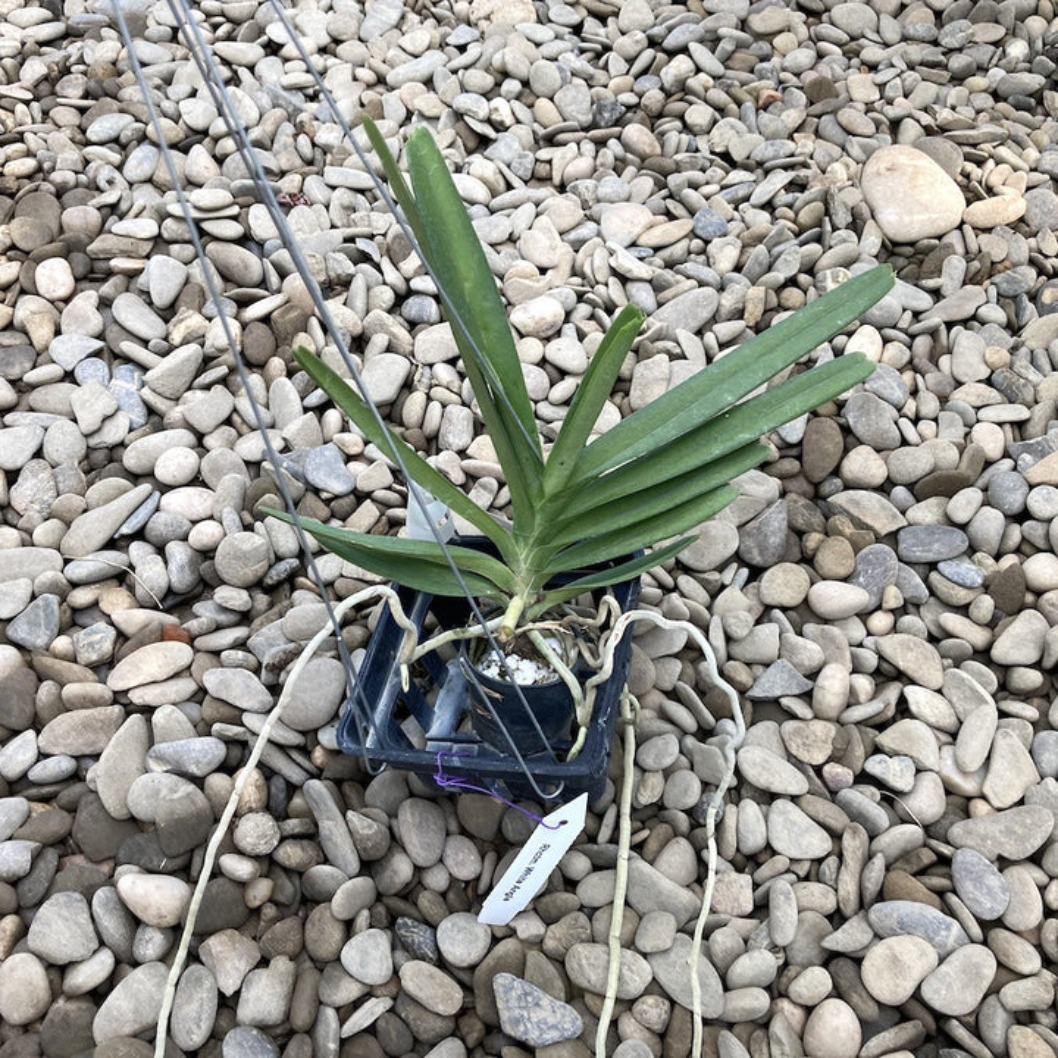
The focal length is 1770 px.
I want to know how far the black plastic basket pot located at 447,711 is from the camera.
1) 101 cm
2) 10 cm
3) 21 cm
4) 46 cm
1
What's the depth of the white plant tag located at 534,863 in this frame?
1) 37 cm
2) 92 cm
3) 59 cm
2
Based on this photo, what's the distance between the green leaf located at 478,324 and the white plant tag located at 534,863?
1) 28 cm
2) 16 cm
1
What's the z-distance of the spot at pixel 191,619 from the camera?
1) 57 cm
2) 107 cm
2
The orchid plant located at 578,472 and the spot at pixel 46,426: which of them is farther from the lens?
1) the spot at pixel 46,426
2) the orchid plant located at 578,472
1
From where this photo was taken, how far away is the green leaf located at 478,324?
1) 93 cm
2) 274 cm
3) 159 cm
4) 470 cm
1
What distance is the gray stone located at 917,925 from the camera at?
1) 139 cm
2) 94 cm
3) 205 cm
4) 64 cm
2
